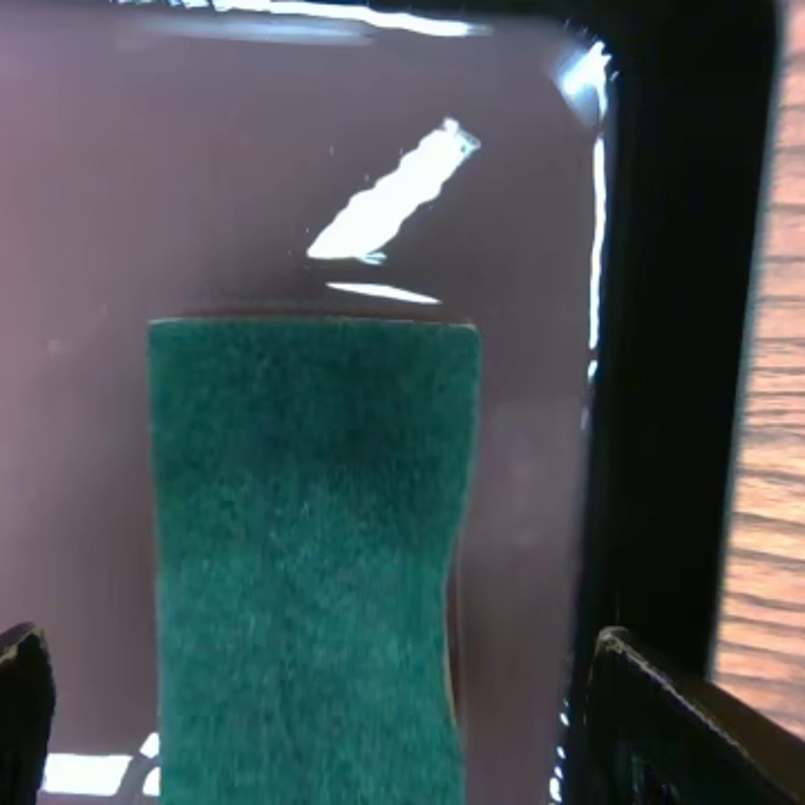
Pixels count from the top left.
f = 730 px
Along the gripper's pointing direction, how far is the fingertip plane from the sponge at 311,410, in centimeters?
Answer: 3.6 centimeters.
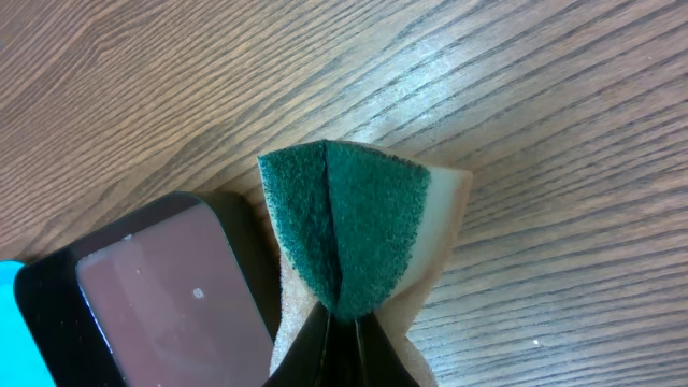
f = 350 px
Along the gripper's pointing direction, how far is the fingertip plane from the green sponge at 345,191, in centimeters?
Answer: 0.6 centimeters.
